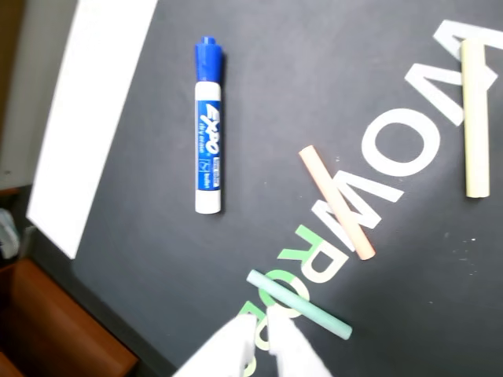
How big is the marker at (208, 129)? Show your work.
Actual size ~ 12.0 cm
Edges: (208, 36), (208, 213)
Apparent size = 213 - 36 = 177 px
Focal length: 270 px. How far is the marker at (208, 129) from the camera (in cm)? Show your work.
Depth = focal length * actual size / apparent size = 270 * 12.0 / 177 = 18.3 cm
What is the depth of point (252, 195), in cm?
20.5
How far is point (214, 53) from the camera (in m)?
0.180
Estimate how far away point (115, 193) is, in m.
0.256
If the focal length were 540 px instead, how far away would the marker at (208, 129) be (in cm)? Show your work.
Depth = focal length * actual size / apparent size = 540 * 12.0 / 177 = 36.6 cm
